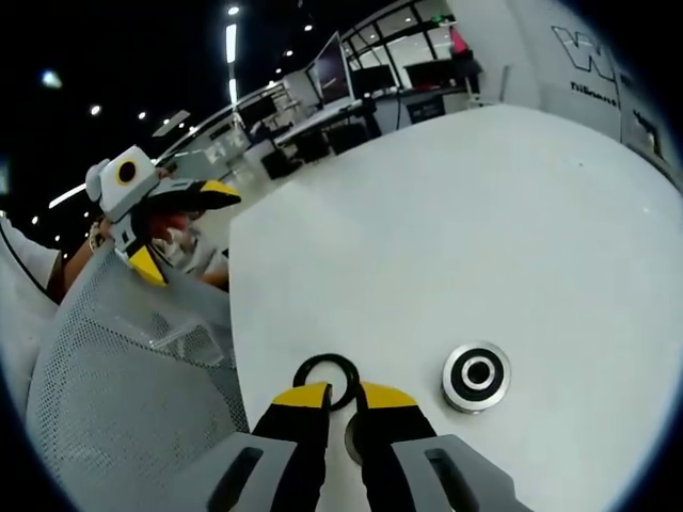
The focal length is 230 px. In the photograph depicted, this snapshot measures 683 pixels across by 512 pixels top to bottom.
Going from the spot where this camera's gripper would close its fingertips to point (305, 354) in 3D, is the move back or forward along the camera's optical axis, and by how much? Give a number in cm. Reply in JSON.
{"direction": "forward", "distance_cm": 4.3}

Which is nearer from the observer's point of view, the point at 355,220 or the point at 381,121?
the point at 355,220

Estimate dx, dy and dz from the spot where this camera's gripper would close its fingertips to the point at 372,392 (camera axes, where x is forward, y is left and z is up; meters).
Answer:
(-0.033, -0.009, 0.006)

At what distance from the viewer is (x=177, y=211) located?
0.202 meters

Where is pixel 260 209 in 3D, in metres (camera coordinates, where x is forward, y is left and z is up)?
(0.444, 0.177, 0.133)

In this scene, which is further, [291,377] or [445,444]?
[291,377]

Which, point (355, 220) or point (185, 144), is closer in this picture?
point (355, 220)

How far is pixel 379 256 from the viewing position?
215mm

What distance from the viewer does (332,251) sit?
247 mm

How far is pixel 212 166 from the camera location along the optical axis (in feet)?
13.764

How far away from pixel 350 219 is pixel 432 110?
2076mm

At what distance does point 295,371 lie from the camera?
0.161m

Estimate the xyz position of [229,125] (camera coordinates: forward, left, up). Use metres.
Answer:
(3.856, 2.605, 3.349)

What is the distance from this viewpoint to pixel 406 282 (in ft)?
0.597

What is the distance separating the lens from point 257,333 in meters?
0.203

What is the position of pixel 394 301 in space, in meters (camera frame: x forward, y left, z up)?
(0.174, -0.040, -0.023)

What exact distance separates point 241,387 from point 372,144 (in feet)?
1.858

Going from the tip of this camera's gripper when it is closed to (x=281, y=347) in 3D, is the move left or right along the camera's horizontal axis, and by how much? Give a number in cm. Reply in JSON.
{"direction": "left", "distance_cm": 5.8}

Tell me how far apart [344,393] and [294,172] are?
3.725 m

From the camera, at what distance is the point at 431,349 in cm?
13.6

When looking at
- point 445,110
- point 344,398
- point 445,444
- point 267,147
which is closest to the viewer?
point 445,444

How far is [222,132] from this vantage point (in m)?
3.892

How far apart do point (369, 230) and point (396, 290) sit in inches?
3.65

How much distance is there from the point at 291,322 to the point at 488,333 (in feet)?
0.529

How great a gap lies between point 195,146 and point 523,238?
589.9 cm

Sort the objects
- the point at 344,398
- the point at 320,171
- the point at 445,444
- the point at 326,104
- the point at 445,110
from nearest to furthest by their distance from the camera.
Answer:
1. the point at 445,444
2. the point at 344,398
3. the point at 320,171
4. the point at 326,104
5. the point at 445,110

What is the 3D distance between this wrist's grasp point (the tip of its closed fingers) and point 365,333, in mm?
43
